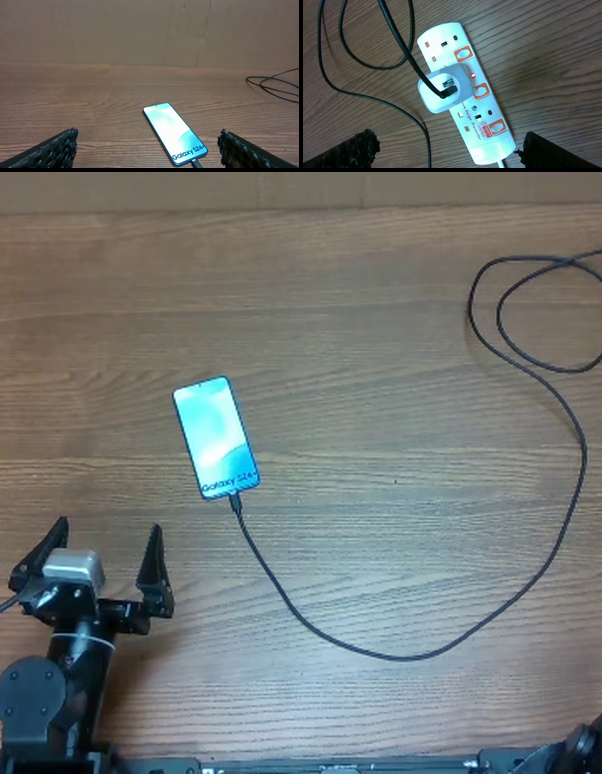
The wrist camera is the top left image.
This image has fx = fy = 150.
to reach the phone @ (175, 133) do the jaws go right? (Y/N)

Y.

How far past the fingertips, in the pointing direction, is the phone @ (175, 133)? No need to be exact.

Around 16 cm.

